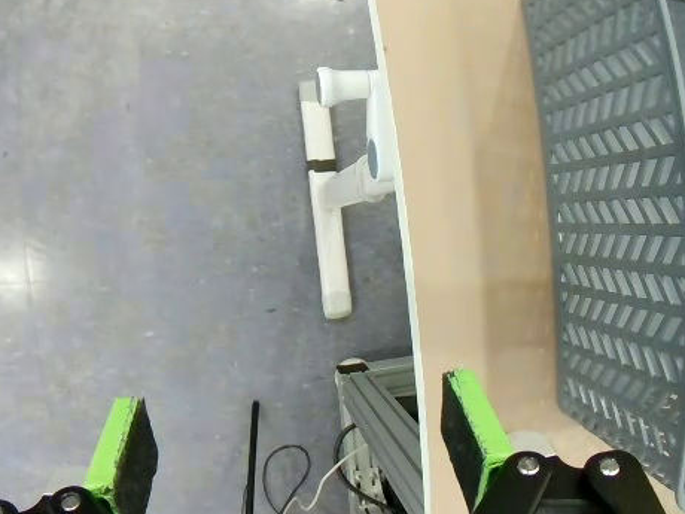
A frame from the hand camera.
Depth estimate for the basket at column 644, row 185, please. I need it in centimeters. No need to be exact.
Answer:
About 21 cm from the camera.
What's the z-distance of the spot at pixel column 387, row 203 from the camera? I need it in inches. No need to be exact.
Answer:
The camera is 47 in from the spot at pixel column 387, row 203.
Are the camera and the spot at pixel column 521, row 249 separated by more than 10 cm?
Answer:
yes
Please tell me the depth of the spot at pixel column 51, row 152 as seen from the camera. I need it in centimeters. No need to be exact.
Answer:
It's about 105 cm away.
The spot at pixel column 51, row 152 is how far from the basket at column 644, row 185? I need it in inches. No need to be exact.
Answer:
Approximately 46 in.
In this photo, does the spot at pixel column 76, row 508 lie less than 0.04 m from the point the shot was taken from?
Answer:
no
